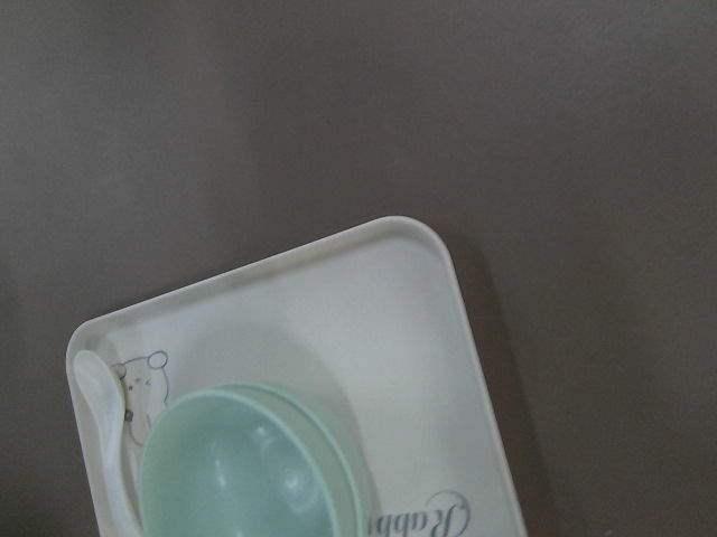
[request] how far away is the spot at (262, 432) from the spot at (273, 82)
Answer in meters. Reply in plain English.
[reply] Straight-line distance, the spot at (273, 82) to the spot at (262, 432): 0.221 m.
[request] Which is the more faraway one, the spot at (273, 82) or the spot at (81, 79)? Use a full sentence.
[reply] Between the spot at (273, 82) and the spot at (81, 79), the one lying at greater depth is the spot at (81, 79).
[request] between the spot at (262, 229) and the spot at (522, 501) which is further from camera
Use a full sentence.
[reply] Of the pair the spot at (262, 229) and the spot at (522, 501), the one farther out is the spot at (262, 229).
[request] Would you say the spot at (262, 432) or the spot at (156, 341) is farther from the camera? Use a full sentence.
[reply] Of the spot at (262, 432) and the spot at (156, 341), the camera is farther from the spot at (156, 341).
[request] Depth estimate for the spot at (255, 363), please. Answer in meters. Use a full sentence.
[reply] The spot at (255, 363) sits 0.339 m from the camera.
